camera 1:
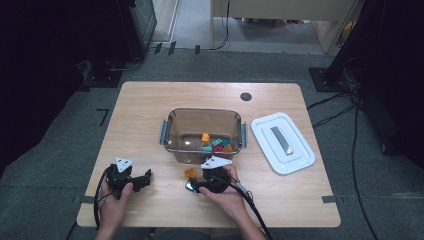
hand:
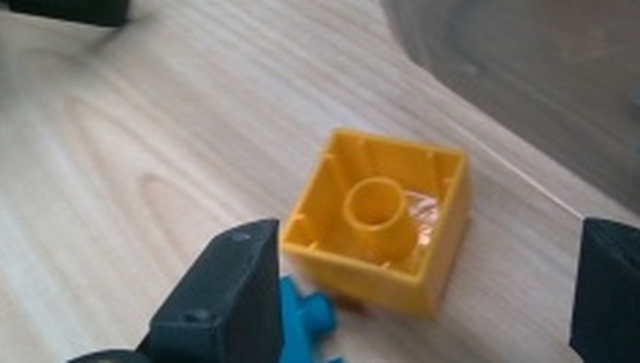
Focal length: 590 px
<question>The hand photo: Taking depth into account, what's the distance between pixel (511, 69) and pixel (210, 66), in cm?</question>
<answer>9 cm.</answer>
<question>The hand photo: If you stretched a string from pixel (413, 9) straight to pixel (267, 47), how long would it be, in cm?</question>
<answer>5 cm.</answer>
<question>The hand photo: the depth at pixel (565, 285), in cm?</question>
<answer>12 cm.</answer>
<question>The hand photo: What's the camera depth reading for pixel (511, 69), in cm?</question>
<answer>16 cm.</answer>
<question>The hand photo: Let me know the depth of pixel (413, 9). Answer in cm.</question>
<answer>18 cm.</answer>
